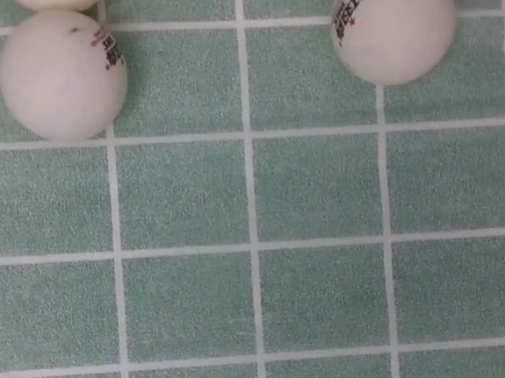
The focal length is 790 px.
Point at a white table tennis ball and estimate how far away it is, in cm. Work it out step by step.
Location: (393, 19)
Edge pixels: (331, 21), (456, 21)
Size in pixels = 456 - 331 = 125 px
Actual size ~ 3.9 cm
Distance from the camera = focal length * actual size / size in pixels = 790 * 3.9 / 125 = 24.6 cm
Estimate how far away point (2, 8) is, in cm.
27.1
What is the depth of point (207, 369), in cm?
27.4
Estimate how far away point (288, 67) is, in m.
0.28
